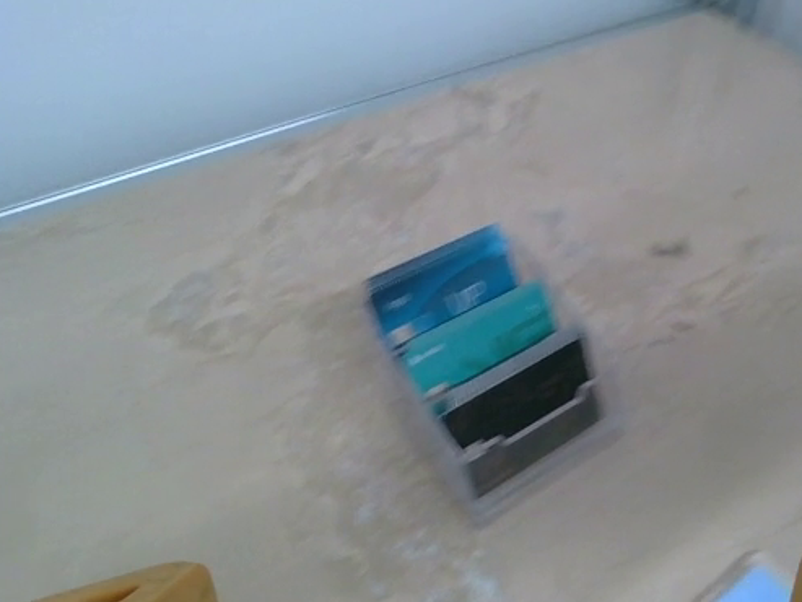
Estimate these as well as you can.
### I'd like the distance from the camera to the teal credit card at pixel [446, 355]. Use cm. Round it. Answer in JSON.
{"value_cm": 34}

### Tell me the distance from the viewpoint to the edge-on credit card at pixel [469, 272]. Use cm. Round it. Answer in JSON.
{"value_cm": 36}

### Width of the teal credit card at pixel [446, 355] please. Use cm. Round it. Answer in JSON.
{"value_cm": 3}

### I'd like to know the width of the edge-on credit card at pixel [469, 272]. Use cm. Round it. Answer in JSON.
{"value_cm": 4}

